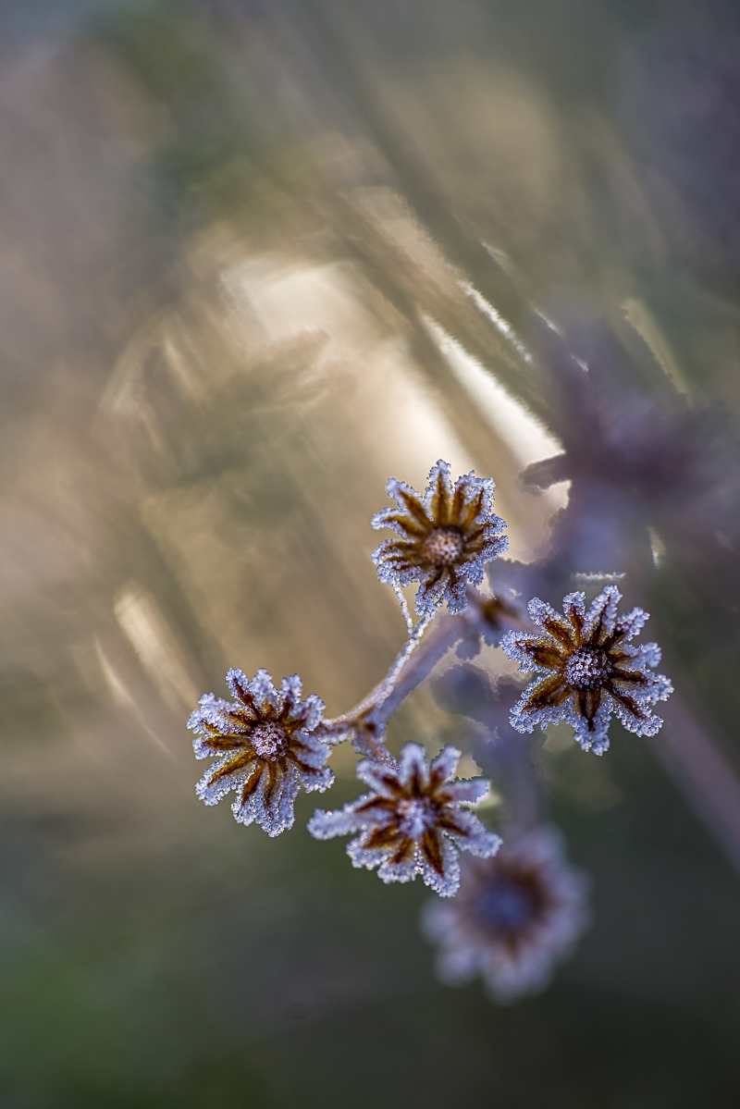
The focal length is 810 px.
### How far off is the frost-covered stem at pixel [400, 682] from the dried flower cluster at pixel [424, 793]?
The dried flower cluster at pixel [424, 793] and the frost-covered stem at pixel [400, 682] are 0.3 in apart.

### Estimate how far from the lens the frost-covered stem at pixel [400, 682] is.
From the viewpoint of this photo, the frost-covered stem at pixel [400, 682] is 1.8 in away.

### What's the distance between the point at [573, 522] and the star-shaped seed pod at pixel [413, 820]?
The real-world distance between the point at [573, 522] and the star-shaped seed pod at pixel [413, 820] is approximately 1.3 in.

